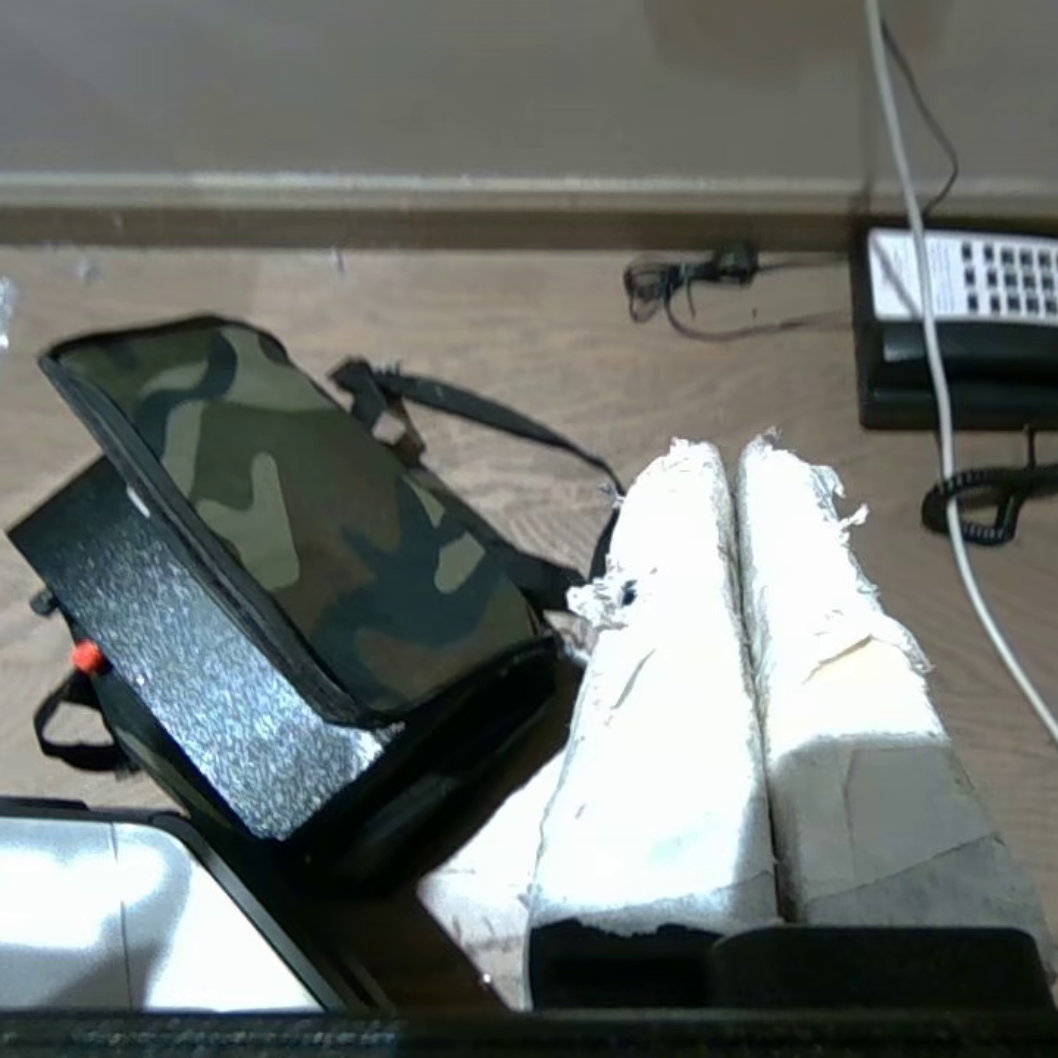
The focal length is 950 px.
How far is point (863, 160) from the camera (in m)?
0.705
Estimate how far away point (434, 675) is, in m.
0.504
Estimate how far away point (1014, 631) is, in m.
0.691
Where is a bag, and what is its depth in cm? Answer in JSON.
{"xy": [300, 604], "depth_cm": 49.8}
